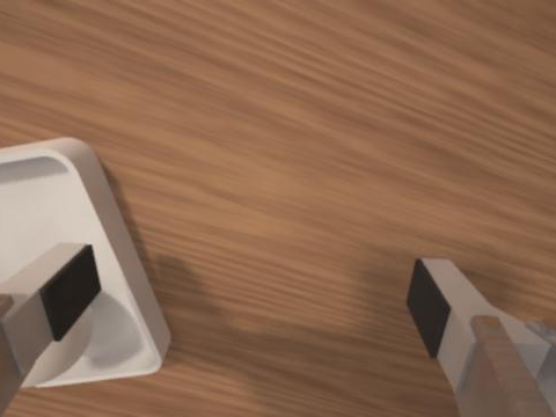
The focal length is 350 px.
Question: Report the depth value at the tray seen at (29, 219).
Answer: Maybe 152 millimeters.

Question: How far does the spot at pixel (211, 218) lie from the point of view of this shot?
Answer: 154 millimeters.

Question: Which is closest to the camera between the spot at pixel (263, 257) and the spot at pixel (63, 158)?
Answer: The spot at pixel (63, 158).

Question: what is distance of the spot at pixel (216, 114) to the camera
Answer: Looks like 134 millimeters.

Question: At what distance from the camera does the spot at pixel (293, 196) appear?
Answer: Its depth is about 149 millimeters.

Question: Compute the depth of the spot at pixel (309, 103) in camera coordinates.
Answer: I'd estimate 132 millimeters.

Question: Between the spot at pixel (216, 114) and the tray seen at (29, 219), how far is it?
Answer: 94 millimeters or so.

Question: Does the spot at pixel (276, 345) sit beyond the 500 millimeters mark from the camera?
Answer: nope

